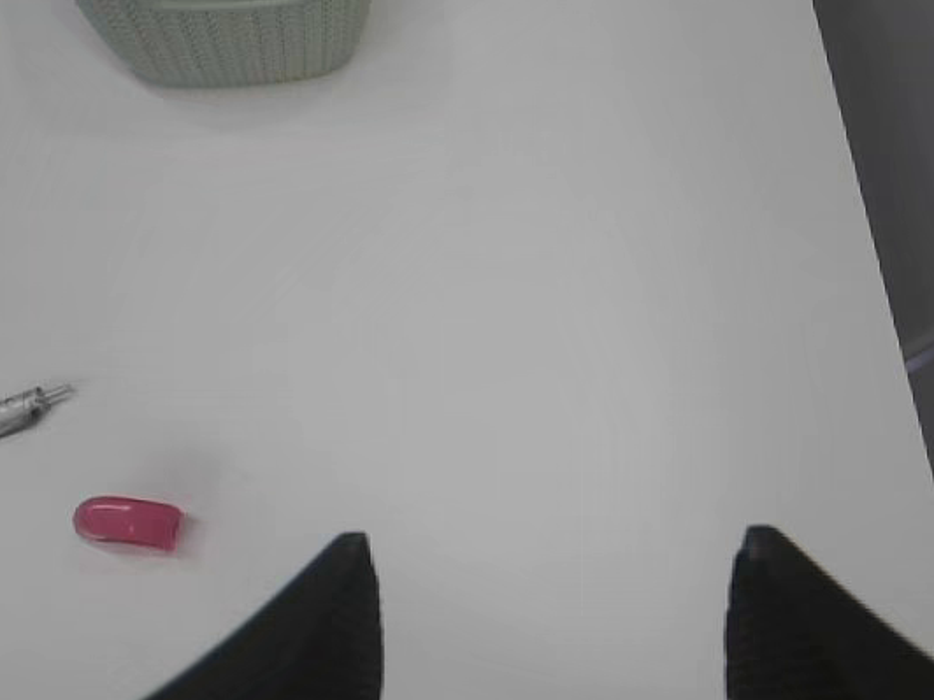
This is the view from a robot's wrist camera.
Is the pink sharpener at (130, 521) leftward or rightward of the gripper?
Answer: left
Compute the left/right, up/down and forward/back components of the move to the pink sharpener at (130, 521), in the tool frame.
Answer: 17.0 centimetres to the left, then 13.0 centimetres down, then 20.5 centimetres forward
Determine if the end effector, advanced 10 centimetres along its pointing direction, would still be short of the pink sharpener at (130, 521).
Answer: yep
